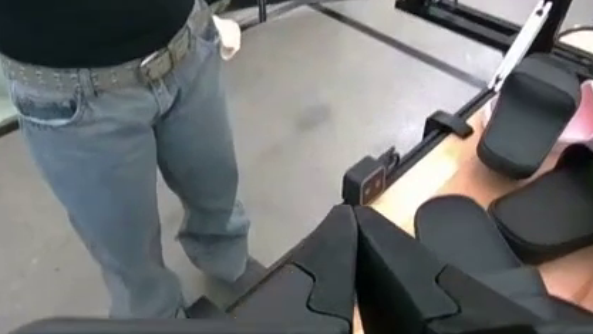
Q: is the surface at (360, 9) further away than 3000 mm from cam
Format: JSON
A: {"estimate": false}
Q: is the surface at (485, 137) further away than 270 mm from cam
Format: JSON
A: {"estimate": true}
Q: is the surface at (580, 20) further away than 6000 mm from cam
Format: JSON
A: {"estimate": false}
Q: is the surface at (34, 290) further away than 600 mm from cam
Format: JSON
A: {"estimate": true}
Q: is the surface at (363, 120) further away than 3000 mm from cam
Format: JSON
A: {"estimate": false}
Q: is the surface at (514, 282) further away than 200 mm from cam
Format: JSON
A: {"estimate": true}
